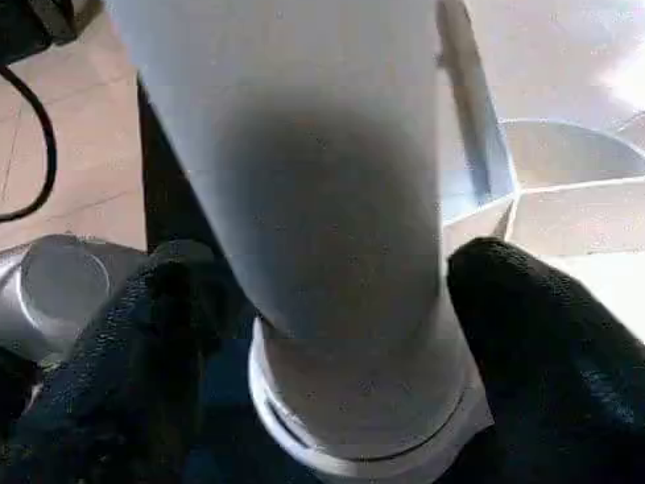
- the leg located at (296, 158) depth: 6.8 centimetres
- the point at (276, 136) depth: 6.5 centimetres
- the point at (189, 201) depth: 25.1 centimetres
